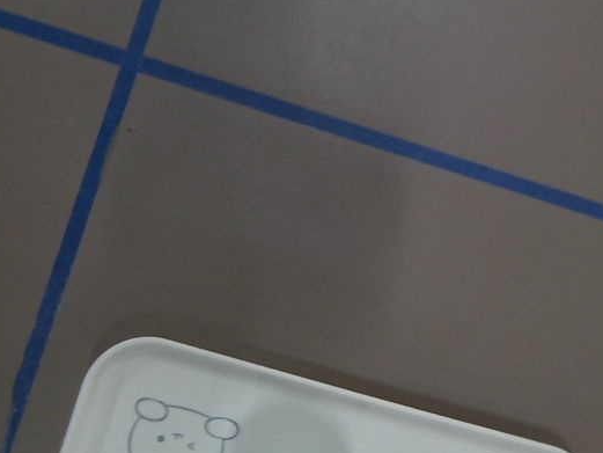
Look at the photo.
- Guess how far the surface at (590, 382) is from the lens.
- 36.6 centimetres
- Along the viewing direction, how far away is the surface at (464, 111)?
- 36.4 centimetres
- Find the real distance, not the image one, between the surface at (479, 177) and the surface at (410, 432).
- 17.3 centimetres
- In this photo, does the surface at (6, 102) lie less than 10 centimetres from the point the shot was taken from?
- No
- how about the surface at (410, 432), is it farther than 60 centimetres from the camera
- No
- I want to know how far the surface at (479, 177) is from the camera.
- 36.0 centimetres
